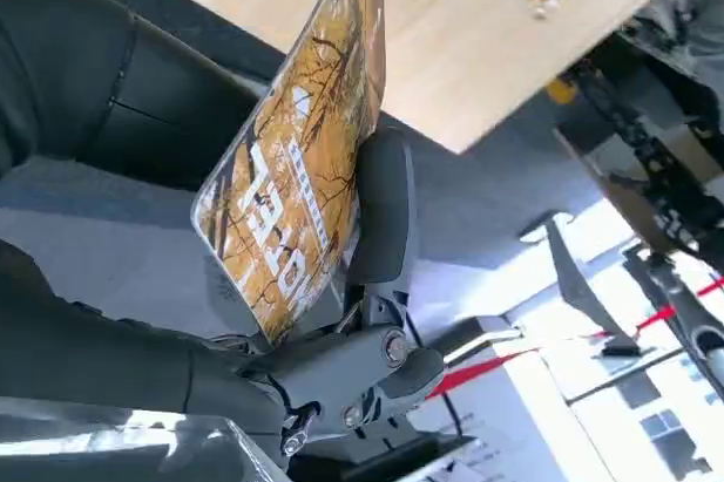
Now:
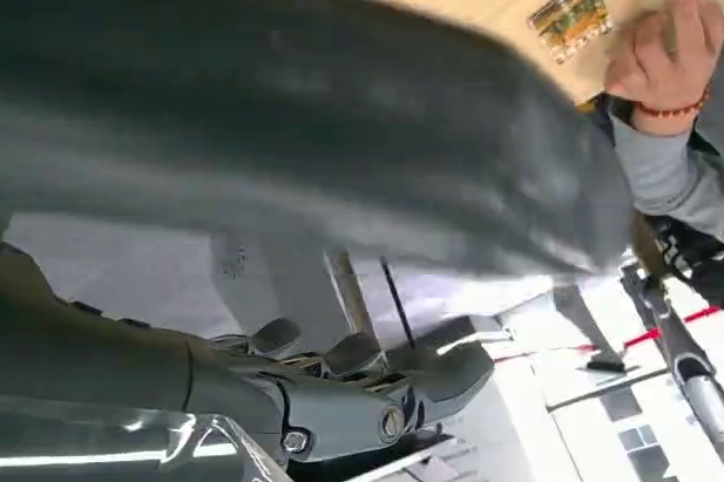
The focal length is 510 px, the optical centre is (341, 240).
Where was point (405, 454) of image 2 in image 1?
[427, 462]
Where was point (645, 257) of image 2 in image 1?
[648, 235]
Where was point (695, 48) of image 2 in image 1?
out of view
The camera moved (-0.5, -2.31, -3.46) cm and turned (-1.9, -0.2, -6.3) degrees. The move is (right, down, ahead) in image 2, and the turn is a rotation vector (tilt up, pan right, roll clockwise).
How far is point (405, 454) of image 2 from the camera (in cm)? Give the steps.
Match in image 1: (427, 462)
Lens distortion: small
Without the rotation = (427, 462) rotated by (1.9, 0.2, 6.3) degrees = (404, 450)
Shift in y = 450 − 454 = -4 px, too small to triangulate
Depth ≈ 101.0 cm
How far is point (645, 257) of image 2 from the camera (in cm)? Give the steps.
Match in image 1: (648, 235)
Lens distortion: small
Without the rotation = (648, 235) rotated by (1.9, 0.2, 6.3) degrees = (650, 252)
Shift in x = 650 − 645 = 5 px, too small to triangulate
Depth ≈ 198.5 cm
